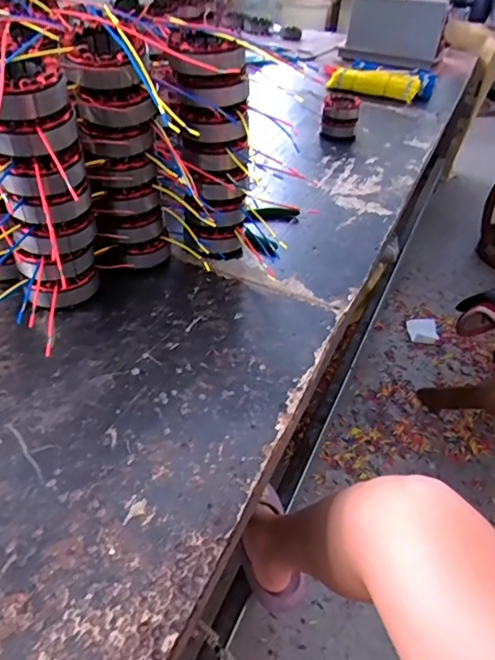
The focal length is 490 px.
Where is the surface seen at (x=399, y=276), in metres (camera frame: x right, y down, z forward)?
(0.504, -0.176, 1.636)

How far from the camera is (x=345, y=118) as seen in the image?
1095 mm

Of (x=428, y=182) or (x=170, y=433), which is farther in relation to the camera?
(x=428, y=182)

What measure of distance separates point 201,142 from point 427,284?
122.3cm

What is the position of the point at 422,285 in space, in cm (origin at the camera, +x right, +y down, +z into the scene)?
(58.0, -14.9, 163.7)

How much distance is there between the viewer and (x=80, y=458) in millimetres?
434

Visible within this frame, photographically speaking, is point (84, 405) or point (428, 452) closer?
point (84, 405)

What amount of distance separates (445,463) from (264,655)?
557 mm

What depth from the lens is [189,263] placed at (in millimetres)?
687

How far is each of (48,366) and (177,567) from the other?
0.850ft

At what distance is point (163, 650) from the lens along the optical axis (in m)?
0.325

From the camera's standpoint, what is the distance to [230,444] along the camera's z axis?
1.493 feet

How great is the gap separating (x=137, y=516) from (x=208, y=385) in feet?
0.509

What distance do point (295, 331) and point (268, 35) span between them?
179.9cm

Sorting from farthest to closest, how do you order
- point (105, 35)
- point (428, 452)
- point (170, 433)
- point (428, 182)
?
point (428, 182) > point (428, 452) > point (105, 35) > point (170, 433)

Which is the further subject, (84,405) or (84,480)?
(84,405)

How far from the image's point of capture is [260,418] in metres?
0.480

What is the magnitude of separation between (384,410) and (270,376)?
776mm

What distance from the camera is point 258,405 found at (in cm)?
49.4

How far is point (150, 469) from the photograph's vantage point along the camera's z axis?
0.431m

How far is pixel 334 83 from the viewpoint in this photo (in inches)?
53.32

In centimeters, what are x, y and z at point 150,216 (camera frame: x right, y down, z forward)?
(-12.3, -14.4, 62.8)

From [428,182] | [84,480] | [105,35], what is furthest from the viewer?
[428,182]
